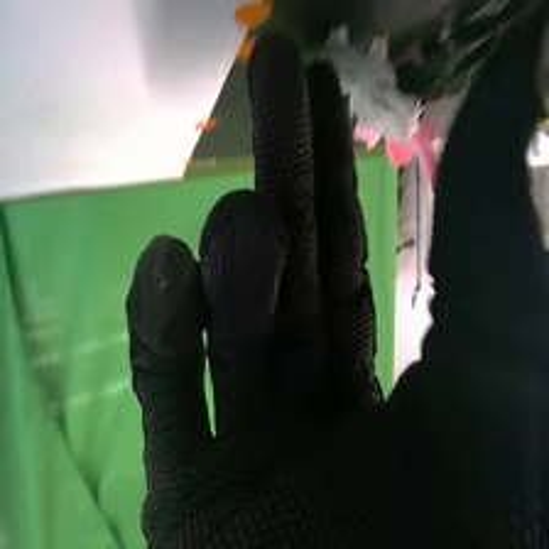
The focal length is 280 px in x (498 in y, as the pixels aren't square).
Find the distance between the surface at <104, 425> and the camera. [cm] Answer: Approximately 113.3 centimetres
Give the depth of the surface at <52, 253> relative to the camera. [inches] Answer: Approximately 39.8 inches
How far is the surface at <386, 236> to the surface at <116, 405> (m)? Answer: Approximately 1.349 metres
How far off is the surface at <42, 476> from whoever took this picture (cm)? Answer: Approximately 106.7 centimetres
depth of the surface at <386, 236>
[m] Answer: Approximately 1.461 metres
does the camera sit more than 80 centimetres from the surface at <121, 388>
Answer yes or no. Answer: Yes
